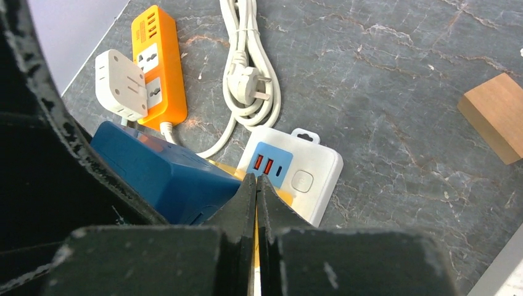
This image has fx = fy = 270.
Looking down the gripper's axis, how far ahead of the tips is the orange socket block near (153, 27)?
(A) 46.2 cm (B) 24.1 cm (C) 12.6 cm (D) 6.5 cm
(B) 24.1 cm
Test item: indicate whether the white power strip near (302, 164) is located left or right of the gripper.
(A) left (B) right
(B) right
Is the orange socket block near (153, 27) leftward or rightward of the gripper?
(A) left (B) right
(A) left
Quick one: fingertip distance to the wooden block near (491, 104)?
(A) 32.0 cm (B) 15.3 cm (C) 67.2 cm (D) 7.3 cm
(B) 15.3 cm
How much approach distance remains between the fingertips and the white power strip near (302, 164)?
(A) 2.6 cm (B) 3.8 cm
(B) 3.8 cm
